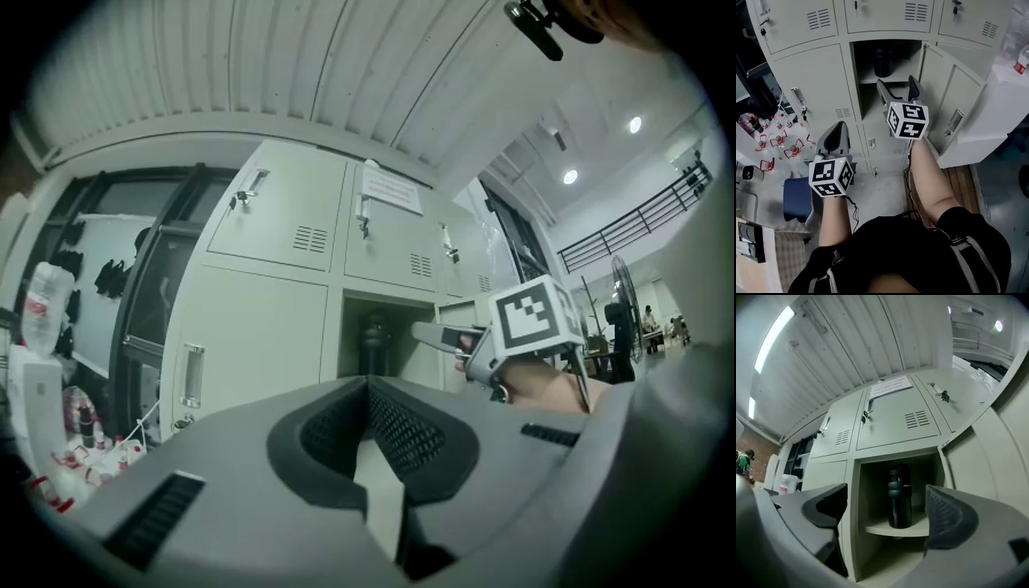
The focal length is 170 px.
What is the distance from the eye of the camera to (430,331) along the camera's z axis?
220 mm

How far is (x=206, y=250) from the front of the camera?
0.277 metres

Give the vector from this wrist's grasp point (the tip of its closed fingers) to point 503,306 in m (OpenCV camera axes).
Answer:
(0.129, -0.038, 0.037)

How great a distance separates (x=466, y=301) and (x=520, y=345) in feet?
0.915

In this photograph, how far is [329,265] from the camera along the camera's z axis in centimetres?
36.9

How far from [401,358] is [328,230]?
18.63 inches

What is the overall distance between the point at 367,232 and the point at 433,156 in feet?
5.650

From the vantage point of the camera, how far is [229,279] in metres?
0.281

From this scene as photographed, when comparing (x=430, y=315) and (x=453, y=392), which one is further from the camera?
(x=430, y=315)

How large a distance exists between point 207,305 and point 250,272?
0.104 metres

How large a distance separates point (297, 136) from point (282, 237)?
1.409 metres

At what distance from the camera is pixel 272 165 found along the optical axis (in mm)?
404

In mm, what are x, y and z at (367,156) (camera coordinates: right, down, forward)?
(6, -1188, 1283)

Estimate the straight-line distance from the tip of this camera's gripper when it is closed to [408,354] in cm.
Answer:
48.8

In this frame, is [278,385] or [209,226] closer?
[278,385]

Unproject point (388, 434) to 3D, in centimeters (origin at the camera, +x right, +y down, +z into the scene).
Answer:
(1.2, 7.7, 7.8)

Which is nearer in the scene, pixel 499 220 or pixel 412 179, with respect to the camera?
pixel 412 179

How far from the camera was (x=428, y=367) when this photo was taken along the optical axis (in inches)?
17.92

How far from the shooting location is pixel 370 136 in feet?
4.225

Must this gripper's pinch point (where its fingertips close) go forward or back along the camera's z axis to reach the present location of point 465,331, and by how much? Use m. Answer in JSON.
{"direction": "forward", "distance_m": 0.075}

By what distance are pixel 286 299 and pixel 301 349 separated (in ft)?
0.324

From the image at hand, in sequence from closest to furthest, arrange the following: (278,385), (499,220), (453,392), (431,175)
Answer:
(278,385)
(453,392)
(431,175)
(499,220)

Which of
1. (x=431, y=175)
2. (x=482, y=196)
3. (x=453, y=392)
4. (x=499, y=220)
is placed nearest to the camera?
(x=453, y=392)

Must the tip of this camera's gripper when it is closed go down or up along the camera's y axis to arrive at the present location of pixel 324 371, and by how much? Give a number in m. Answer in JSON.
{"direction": "down", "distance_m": 0.092}

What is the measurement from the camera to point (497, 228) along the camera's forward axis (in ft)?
6.383

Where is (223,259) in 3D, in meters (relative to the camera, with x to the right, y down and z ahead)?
(-0.287, -0.064, 0.286)

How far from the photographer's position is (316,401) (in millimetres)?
74
